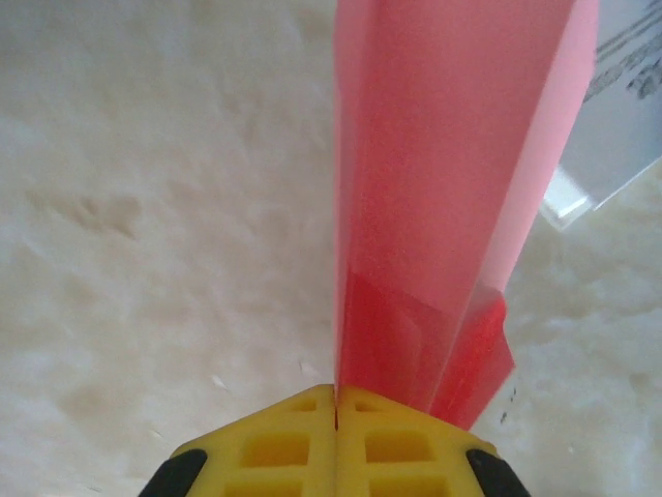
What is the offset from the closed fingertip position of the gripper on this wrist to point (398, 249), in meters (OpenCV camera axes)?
(0.039, -0.038, 0.144)

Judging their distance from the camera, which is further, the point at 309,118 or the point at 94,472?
the point at 309,118

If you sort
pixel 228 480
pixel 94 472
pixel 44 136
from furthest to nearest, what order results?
pixel 44 136 → pixel 94 472 → pixel 228 480

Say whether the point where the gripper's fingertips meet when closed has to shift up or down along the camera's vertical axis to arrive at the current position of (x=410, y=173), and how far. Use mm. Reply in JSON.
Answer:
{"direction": "up", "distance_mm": 83}

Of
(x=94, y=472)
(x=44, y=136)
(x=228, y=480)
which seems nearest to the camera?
(x=228, y=480)

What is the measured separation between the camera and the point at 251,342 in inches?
9.48

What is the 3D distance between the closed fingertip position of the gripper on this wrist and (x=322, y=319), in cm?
15.1

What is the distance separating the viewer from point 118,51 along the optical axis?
0.968 feet

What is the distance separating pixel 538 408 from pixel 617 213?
136 millimetres

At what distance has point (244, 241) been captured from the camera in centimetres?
25.7

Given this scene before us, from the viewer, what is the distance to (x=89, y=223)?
0.855 feet

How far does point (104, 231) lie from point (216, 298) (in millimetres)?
87

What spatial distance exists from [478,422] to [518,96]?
0.637ft

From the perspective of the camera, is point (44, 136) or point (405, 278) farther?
point (44, 136)

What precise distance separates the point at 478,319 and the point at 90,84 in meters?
0.31

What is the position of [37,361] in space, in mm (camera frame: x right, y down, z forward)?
(-174, 64, 238)

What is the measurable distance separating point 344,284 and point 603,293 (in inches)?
6.26

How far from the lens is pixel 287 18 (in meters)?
0.30

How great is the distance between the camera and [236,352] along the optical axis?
0.785ft

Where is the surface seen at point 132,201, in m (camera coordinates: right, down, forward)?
(-0.129, -0.034, 0.264)

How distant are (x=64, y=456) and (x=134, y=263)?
11.4 centimetres

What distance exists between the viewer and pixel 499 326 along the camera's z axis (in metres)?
0.24

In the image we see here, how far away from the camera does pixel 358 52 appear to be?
0.27m

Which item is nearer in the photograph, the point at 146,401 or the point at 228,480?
the point at 228,480

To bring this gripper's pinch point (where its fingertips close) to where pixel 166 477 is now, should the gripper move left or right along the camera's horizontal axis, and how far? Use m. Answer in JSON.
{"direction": "left", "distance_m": 0.024}

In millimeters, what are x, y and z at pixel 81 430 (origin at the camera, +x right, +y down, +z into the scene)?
(-142, 100, 228)

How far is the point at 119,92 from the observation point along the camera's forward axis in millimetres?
286
